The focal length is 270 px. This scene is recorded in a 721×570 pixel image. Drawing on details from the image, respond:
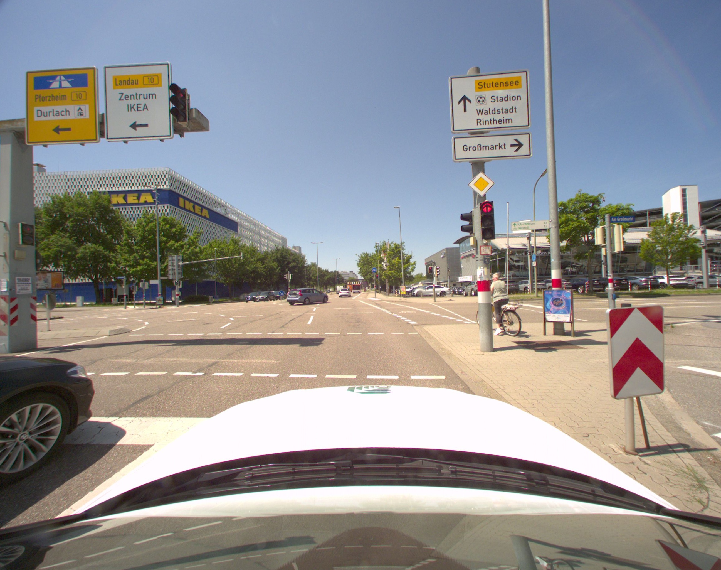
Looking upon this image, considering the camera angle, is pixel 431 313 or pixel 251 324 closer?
pixel 251 324

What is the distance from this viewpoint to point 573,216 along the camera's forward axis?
19.4 metres

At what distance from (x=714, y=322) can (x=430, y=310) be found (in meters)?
9.75

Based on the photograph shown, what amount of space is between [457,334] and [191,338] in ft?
26.1

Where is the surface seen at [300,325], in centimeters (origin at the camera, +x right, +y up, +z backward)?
(-251, -160, -1044)

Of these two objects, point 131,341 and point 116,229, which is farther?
point 116,229

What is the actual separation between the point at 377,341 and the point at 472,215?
3887mm

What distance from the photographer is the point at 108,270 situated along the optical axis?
160 feet

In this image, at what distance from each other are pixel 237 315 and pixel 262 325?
5283 millimetres

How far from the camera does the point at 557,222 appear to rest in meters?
20.5

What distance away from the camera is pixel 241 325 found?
1089 cm

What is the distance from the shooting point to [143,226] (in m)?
44.6

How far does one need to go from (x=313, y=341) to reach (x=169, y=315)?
15.5 metres

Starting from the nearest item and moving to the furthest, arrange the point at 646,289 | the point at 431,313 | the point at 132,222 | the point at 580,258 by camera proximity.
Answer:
the point at 431,313 < the point at 580,258 < the point at 646,289 < the point at 132,222

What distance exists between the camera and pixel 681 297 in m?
17.4

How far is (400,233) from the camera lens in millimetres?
30235

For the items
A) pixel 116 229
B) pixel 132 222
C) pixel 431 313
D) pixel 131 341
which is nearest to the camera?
pixel 131 341

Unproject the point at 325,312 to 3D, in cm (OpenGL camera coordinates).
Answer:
(-229, -165, -1527)

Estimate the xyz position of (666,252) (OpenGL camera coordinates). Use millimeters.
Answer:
(26782, 2703, -23984)

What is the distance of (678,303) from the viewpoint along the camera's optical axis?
14.3m

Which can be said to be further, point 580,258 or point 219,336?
point 580,258

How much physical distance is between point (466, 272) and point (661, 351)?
187 ft

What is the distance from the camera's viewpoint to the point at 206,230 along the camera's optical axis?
7311cm
